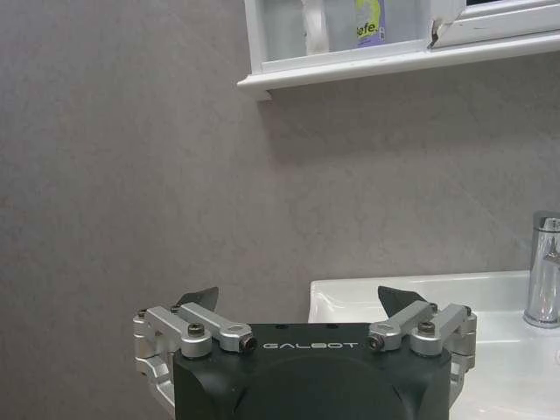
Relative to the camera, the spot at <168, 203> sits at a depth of 26.9 inches.
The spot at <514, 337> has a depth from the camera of 20.6 inches.
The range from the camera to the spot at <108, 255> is 28.4 inches.
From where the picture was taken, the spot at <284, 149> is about 24.8 inches away.
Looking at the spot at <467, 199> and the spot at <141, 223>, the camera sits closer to the spot at <467, 199>.
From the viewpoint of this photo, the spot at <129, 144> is 26.5 inches away.
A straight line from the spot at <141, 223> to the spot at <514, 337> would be 27.2 inches long.
